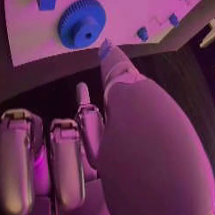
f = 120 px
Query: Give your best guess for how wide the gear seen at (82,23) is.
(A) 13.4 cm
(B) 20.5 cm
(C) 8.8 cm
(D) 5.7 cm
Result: (D)
